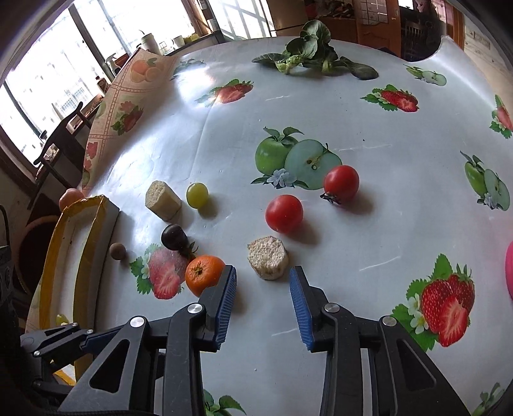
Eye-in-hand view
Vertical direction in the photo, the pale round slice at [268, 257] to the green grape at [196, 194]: up.
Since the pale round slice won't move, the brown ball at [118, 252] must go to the right in the image to meet it.
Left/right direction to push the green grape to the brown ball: left.
